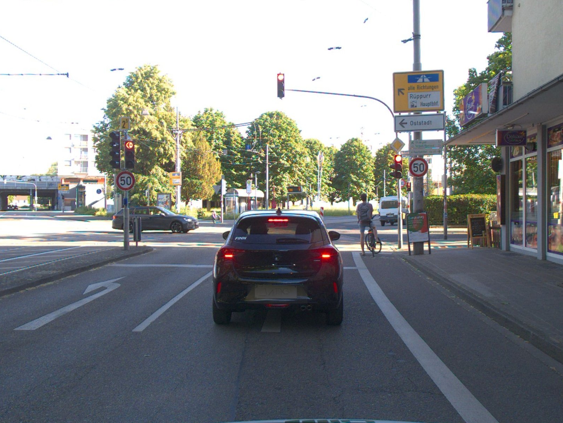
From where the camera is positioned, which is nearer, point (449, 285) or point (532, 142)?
point (449, 285)

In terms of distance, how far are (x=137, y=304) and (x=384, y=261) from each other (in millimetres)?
8568

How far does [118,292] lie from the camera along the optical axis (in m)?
9.90

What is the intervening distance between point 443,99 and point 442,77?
634 mm

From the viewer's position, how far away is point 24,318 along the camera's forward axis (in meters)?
7.78

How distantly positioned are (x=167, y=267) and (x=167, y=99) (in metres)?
49.4

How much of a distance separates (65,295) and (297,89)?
13.2m

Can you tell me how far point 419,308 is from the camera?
846cm

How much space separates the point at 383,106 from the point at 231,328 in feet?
40.2

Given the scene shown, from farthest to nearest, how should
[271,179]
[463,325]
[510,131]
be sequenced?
[271,179] > [510,131] > [463,325]

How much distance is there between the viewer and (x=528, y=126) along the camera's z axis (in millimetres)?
14272

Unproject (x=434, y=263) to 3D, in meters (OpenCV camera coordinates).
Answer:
(3.74, 1.21, 13.84)

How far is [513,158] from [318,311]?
1117cm

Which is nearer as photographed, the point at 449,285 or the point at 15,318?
the point at 15,318

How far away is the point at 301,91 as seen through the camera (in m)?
20.9

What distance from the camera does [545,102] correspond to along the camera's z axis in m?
10.8

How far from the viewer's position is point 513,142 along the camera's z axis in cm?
1367

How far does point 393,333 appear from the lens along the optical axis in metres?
6.90

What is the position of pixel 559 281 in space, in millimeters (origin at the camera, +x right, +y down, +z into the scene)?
(4825, 1159, 9719)

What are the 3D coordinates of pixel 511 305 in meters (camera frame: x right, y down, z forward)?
(3.26, 1.27, 7.97)

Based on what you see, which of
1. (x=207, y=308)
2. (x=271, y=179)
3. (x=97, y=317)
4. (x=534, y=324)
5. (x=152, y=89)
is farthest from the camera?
(x=271, y=179)

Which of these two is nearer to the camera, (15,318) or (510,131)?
(15,318)

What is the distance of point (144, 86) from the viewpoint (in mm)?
58465
